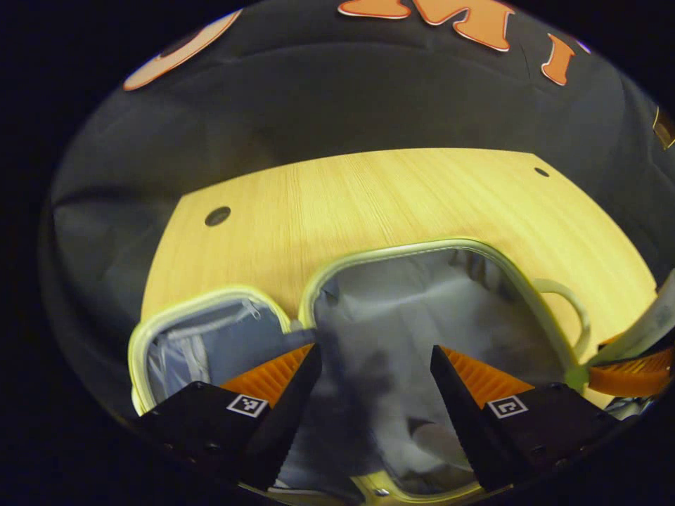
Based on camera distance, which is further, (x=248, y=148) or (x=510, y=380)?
(x=248, y=148)

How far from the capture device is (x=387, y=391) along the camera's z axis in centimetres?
18.8

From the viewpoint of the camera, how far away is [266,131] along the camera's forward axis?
0.37 metres

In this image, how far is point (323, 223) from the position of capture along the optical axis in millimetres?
373

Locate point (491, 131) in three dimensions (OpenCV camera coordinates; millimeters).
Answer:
(392, -388, 417)

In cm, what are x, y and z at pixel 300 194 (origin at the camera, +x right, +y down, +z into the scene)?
(-7.4, -12.8, 41.9)

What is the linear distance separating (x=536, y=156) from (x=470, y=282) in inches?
28.79

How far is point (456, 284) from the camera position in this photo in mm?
242

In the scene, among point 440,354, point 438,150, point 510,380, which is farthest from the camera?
point 438,150

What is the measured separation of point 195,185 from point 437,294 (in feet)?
1.80

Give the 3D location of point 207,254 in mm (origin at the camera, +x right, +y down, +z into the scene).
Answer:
(-239, 0, 361)

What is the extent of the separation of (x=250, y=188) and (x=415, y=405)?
511 mm

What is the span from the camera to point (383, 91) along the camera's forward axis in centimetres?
32.3

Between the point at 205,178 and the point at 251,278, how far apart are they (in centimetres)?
31.1

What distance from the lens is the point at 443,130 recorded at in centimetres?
42.1

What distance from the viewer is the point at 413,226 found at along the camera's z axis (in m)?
0.34

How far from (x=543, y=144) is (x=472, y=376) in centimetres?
87.0

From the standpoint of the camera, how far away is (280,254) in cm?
34.7

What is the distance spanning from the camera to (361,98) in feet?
1.10

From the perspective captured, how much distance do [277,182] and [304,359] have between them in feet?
1.36

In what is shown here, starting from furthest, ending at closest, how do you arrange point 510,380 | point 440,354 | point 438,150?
point 438,150, point 440,354, point 510,380

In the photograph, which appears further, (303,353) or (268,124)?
(268,124)

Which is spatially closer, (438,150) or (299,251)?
(299,251)
